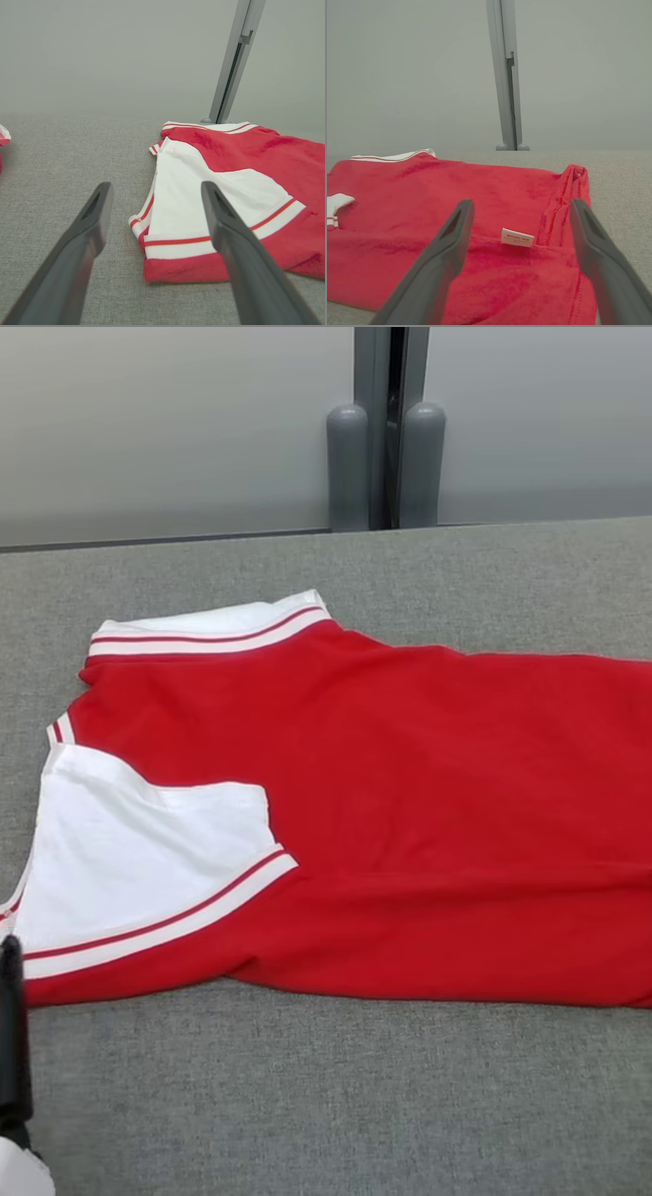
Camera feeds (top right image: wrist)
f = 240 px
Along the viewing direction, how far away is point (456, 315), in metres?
It's 0.166 m away.

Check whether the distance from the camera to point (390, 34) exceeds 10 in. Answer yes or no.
Yes

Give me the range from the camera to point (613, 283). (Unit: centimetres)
Close to 6.1 cm.

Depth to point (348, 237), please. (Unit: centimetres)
Depth: 24.6 cm.

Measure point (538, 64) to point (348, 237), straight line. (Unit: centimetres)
Just about 59.3 cm.

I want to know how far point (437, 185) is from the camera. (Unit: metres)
Approximately 0.327 m.

